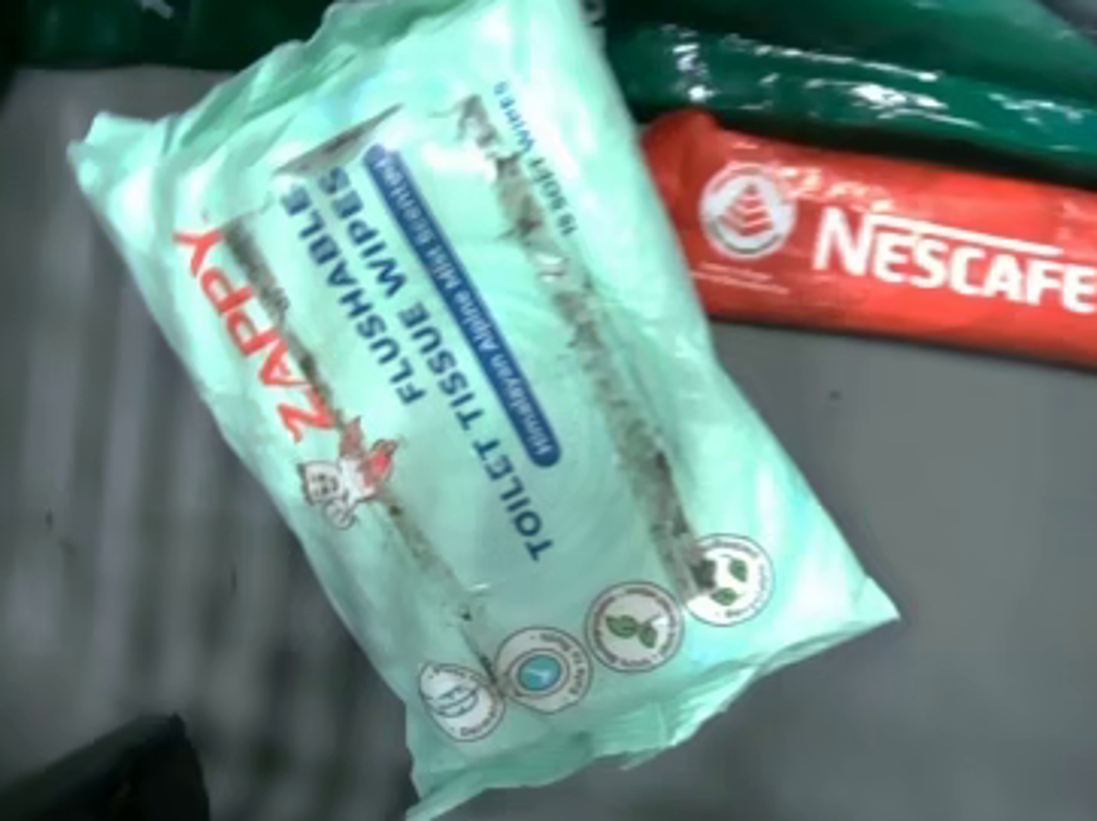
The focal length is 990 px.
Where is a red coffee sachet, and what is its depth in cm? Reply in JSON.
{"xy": [840, 240], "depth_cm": 15.6}
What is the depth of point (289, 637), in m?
0.166
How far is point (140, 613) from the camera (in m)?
0.164
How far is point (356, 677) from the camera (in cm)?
16.8
